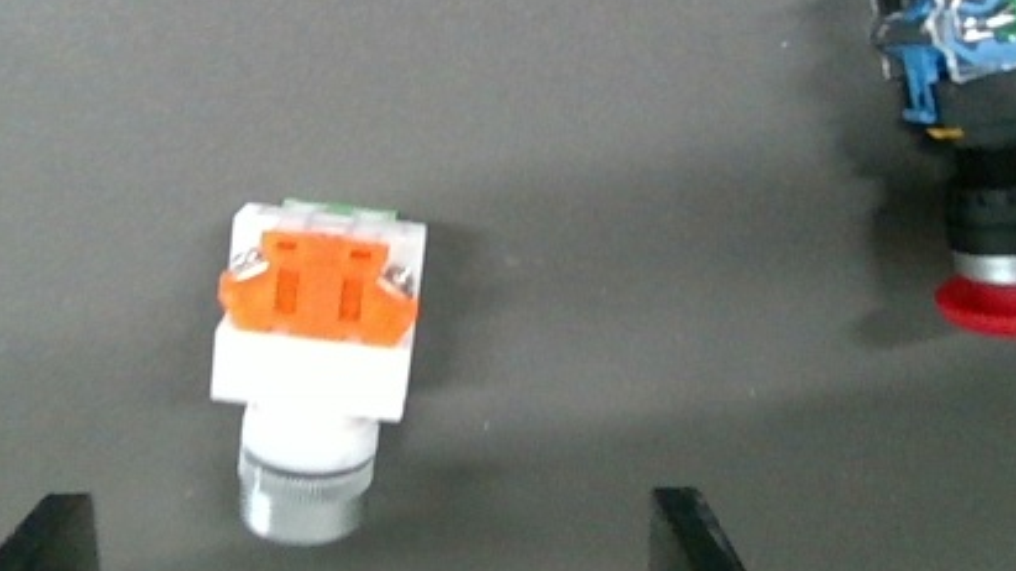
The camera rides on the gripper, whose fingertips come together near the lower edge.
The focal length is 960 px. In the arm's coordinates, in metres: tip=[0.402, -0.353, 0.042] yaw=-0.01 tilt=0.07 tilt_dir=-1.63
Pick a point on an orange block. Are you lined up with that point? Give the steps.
Orange block: at (320, 332)
Where the gripper would land: (391, 441)
Gap right in the picture ≈ -0.010 m
Gap up in the picture ≈ 0.035 m
Picture right, in the arm's axes = (cos(yaw), sin(yaw)) = (cos(-0.01), sin(-0.01)) = (1.000, -0.010)
Picture up, in the arm's axes = (-sin(yaw), cos(yaw)) = (0.010, 1.000)
Move = gap right * picture right + gap up * picture up = -0.010 * (1.000, -0.010) + 0.035 * (0.010, 1.000) = (-0.010, 0.035) m
Target = tip + move = (0.402, -0.353) + (-0.010, 0.035) = (0.392, -0.318) m
Length of the move = sqrt((-0.010)^2 + 0.035^2) = 0.036 m
Lined up (within 0.02 m)? 0.036 >= 0.02, so no
